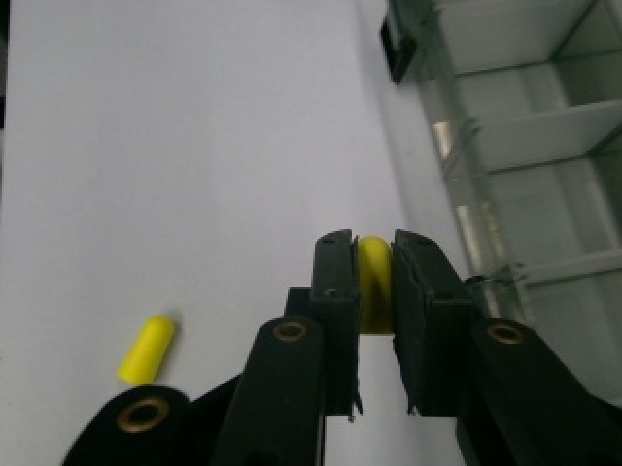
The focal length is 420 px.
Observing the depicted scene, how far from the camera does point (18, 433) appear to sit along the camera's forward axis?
156 millimetres

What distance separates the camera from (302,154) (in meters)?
0.181

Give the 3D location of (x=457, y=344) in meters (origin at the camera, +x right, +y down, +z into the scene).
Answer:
(0.024, 0.018, 0.068)

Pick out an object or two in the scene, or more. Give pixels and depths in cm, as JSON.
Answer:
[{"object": "yellow earplug", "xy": [376, 282], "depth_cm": 9.1}]

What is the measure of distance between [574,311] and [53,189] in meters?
0.216

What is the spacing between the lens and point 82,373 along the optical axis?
0.527 feet

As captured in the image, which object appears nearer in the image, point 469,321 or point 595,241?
point 469,321

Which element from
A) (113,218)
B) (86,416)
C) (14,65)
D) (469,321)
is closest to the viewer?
(469,321)

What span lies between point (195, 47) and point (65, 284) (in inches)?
4.70

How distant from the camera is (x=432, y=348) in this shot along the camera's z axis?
68mm

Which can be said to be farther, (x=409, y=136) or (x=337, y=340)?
(x=409, y=136)

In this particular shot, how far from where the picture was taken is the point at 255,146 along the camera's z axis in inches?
7.22

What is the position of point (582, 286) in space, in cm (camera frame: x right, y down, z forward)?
(10.4, 2.0, 15.7)

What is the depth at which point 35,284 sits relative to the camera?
0.172 m

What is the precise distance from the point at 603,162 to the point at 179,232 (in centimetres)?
17.3

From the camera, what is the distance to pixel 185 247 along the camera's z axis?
0.172 meters

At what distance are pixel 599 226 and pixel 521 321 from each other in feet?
0.249

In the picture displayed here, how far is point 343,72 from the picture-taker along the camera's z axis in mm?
192
